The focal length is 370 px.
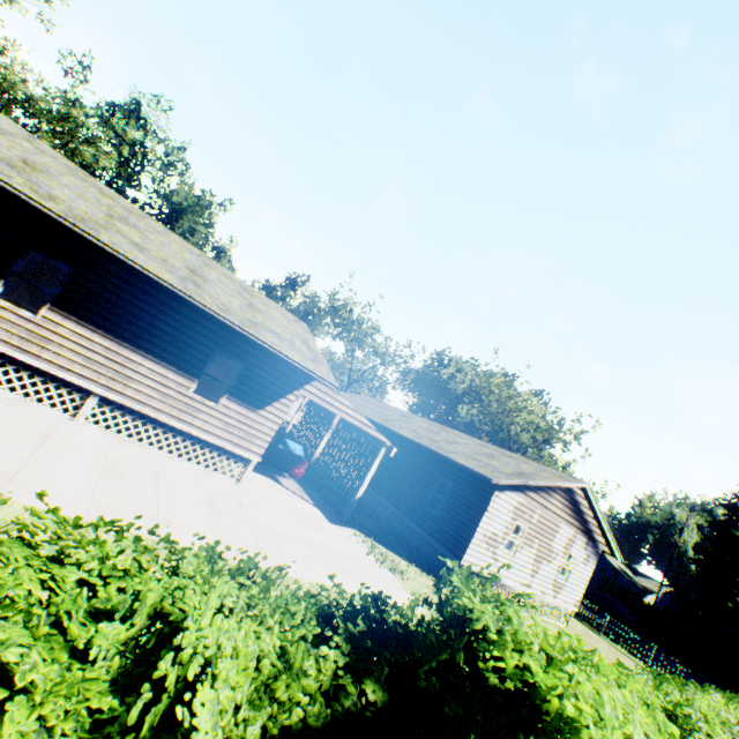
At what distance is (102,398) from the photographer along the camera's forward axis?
34.0ft

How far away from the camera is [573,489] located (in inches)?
707

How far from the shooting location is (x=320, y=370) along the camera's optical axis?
12.7 metres

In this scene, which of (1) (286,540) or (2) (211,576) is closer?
(2) (211,576)

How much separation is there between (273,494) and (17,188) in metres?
11.0

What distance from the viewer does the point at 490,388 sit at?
2724 inches

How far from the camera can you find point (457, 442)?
20.3 metres

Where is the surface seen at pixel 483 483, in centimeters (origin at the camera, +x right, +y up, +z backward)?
(483, -483, -1570)

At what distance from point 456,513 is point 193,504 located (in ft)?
35.8

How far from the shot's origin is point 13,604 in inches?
62.9

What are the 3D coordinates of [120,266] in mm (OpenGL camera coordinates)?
(-6803, 2825, -10102)

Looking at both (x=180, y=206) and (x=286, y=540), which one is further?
(x=180, y=206)

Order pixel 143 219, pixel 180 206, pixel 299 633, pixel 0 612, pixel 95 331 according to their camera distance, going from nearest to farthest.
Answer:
pixel 0 612, pixel 299 633, pixel 95 331, pixel 143 219, pixel 180 206

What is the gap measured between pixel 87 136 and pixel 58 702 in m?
56.3

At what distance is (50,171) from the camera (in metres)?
10.6

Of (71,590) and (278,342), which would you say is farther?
(278,342)

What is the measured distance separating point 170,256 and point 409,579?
13.3m

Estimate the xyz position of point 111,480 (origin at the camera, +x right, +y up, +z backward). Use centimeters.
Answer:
(-565, -244, -809)

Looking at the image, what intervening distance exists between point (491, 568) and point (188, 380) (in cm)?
1408

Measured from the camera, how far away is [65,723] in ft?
4.83

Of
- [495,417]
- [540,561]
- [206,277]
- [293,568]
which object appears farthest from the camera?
[495,417]

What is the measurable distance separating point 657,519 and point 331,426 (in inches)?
3276

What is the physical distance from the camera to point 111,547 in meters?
2.50
